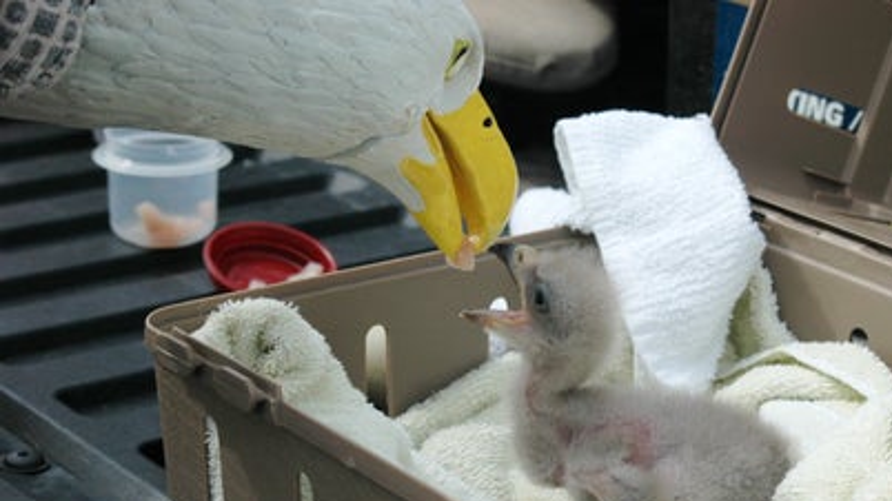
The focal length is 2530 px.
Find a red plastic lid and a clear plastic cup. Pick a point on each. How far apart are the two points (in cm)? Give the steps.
Red plastic lid: pixel (262, 253), depth ≈ 179.1 cm
Clear plastic cup: pixel (160, 185), depth ≈ 181.7 cm
Difference across the image ≈ 9.1 cm
Depth difference = 181.7 − 179.1 = 2.6 cm
Straight-line distance = √(difference across the image² + depth difference²) = √(9.1² + 2.6²) = 9.5 cm
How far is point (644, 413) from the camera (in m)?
1.538
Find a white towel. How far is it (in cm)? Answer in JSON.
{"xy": [657, 231], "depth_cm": 170.3}
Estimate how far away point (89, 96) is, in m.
1.243
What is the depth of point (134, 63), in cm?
123.3
